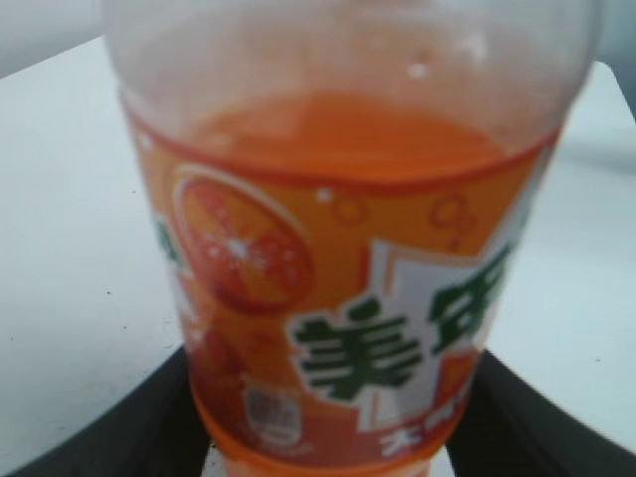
> Is it the spot at pixel column 285, row 428 or the spot at pixel column 50, row 177 that's closer to the camera?
The spot at pixel column 285, row 428
> Can you tell how far the spot at pixel column 90, row 402 is from the camera?
20.0 centimeters
> Which has the larger depth value, the spot at pixel column 50, row 96 or the spot at pixel column 339, row 450?
The spot at pixel column 50, row 96
> Camera-to-spot at pixel column 96, row 95 range?
40.3 centimeters
